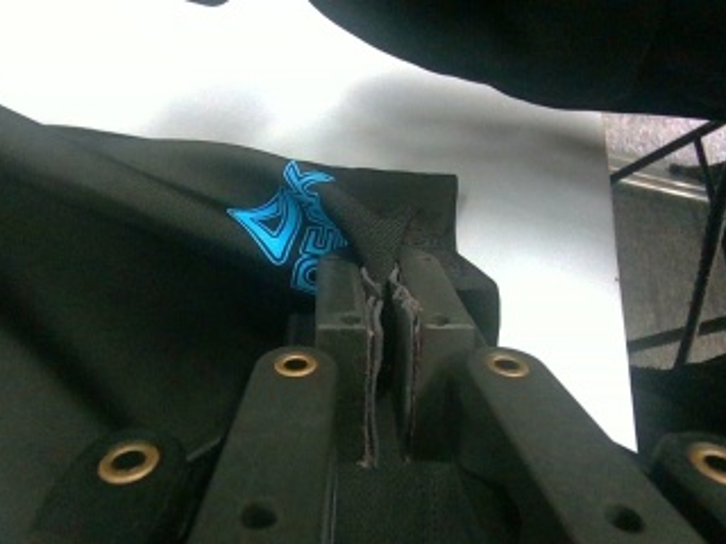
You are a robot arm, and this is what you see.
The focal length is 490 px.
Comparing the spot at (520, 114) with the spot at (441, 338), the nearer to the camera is the spot at (441, 338).
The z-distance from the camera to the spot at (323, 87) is 28.7 cm.
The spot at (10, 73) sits 27.1 cm from the camera.
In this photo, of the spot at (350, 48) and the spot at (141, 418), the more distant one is the spot at (350, 48).
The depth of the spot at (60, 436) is 16.9 cm.
